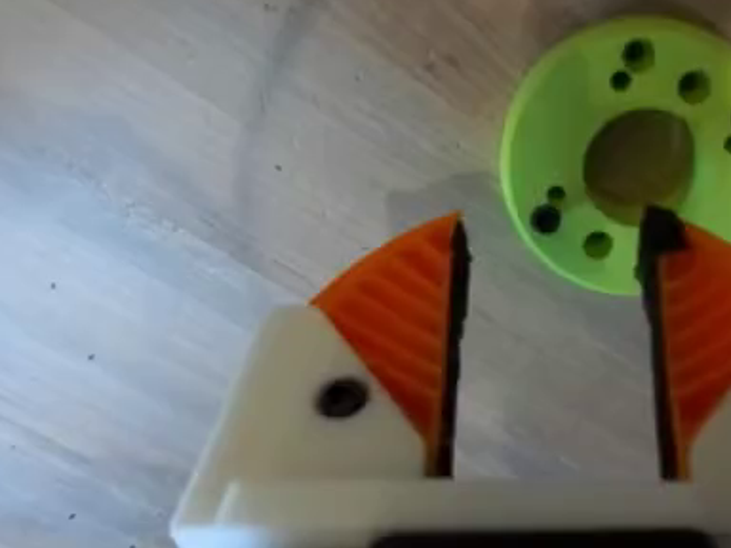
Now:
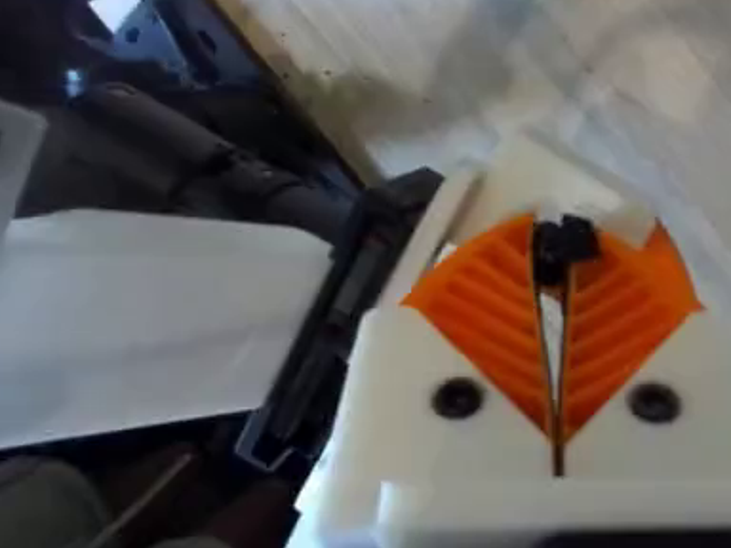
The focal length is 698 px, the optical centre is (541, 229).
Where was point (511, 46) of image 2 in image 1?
out of view
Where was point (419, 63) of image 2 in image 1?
out of view
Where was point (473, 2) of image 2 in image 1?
out of view
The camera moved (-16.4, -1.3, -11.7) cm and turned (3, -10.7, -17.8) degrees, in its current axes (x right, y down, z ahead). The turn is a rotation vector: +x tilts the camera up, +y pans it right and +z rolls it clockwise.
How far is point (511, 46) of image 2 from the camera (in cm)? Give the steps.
Match in image 1: out of view, so can't triangulate
Depth by eye ≈ 38.0 cm
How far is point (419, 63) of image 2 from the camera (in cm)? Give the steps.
Match in image 1: out of view, so can't triangulate
Depth by eye ≈ 39.5 cm
